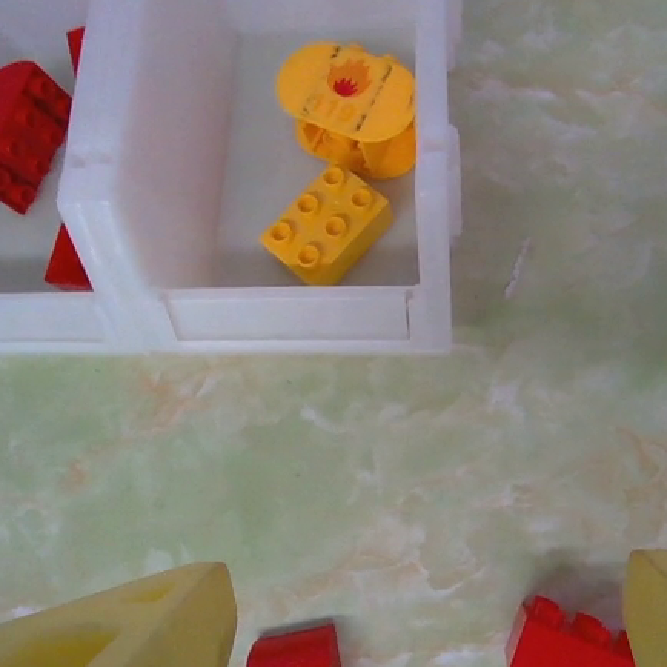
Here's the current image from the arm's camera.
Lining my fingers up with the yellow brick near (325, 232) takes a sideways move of 0.04 meters left.
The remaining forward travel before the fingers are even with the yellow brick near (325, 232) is 0.17 meters.
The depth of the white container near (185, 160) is 0.24 meters.
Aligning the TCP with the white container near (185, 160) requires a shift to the left.
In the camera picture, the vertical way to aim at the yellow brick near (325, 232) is up.
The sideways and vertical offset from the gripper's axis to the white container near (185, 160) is 0.10 meters left and 0.04 meters up.
